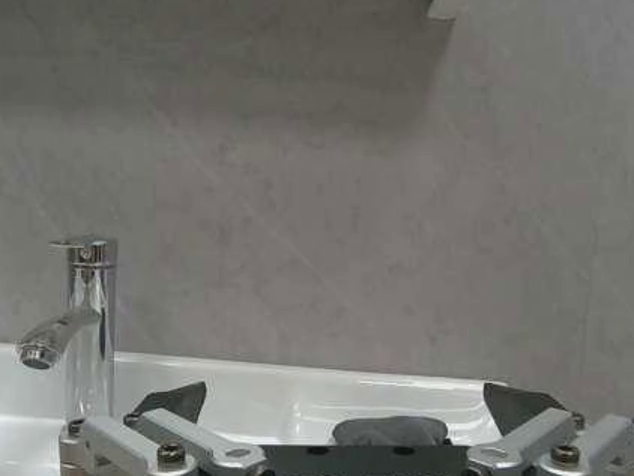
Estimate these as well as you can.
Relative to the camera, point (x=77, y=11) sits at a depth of 23 in.
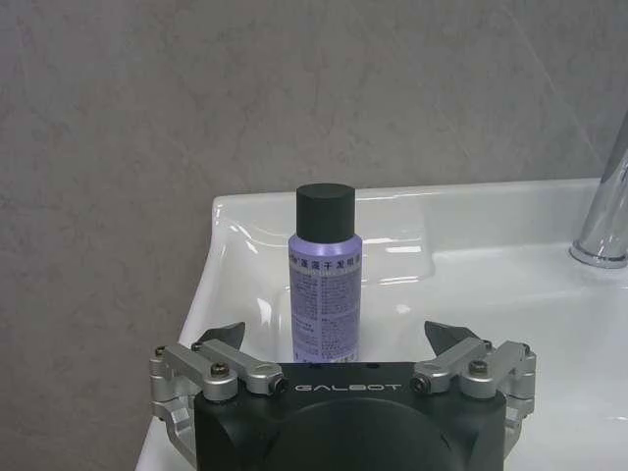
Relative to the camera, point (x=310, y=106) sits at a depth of 15 in.
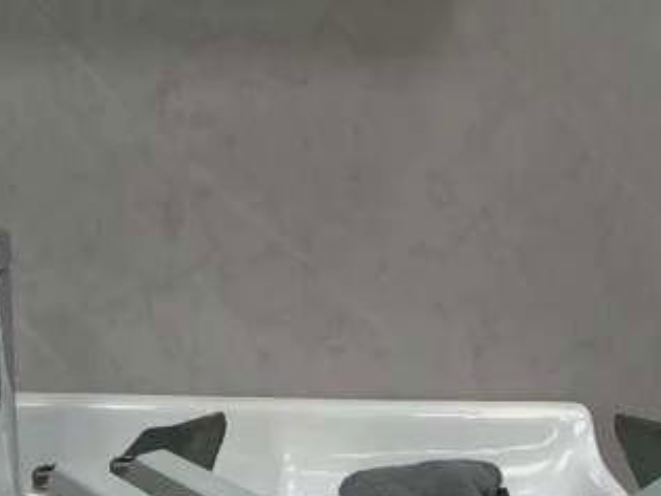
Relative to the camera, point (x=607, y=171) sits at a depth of 23 in.
